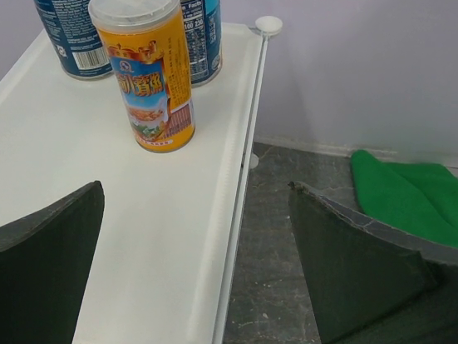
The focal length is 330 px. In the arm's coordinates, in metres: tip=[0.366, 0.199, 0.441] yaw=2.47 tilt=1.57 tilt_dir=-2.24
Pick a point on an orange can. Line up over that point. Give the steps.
Orange can: at (145, 62)
Spot straight below the gripper: (203, 277)
Offset right in the picture ≈ -0.037 m
Offset up in the picture ≈ 0.121 m
Picture right, in the arm's axes = (cos(yaw), sin(yaw)) = (cos(2.47), sin(2.47)) = (-0.783, 0.622)
Picture up, in the arm's axes = (-sin(yaw), cos(yaw)) = (-0.622, -0.783)
Move = offset right × picture right + offset up × picture up = -0.037 × (-0.783, 0.622) + 0.121 × (-0.622, -0.783) = (-0.046, -0.118) m
New position = tip + move = (0.366, 0.199) + (-0.046, -0.118) = (0.320, 0.081) m
Distance to move = √((-0.046)² + (-0.118)²) = 0.127 m
Lined up before the move (within 0.02 m)? 0.127 ≥ 0.02, so no
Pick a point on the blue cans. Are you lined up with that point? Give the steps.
Blue cans: at (70, 15)
Spot straight below the gripper: (203, 277)
Offset right in the picture ≈ -0.126 m
Offset up in the picture ≈ 0.226 m
Picture right, in the arm's axes = (cos(yaw), sin(yaw)) = (cos(2.47), sin(2.47)) = (-0.783, 0.622)
Picture up, in the arm's axes = (-sin(yaw), cos(yaw)) = (-0.622, -0.783)
Move = offset right × picture right + offset up × picture up = -0.126 × (-0.783, 0.622) + 0.226 × (-0.622, -0.783) = (-0.042, -0.255) m
New position = tip + move = (0.366, 0.199) + (-0.042, -0.255) = (0.324, -0.056) m
Distance to move = √((-0.042)² + (-0.255)²) = 0.258 m
Lined up (within 0.02 m)? 0.258 ≥ 0.02, so no
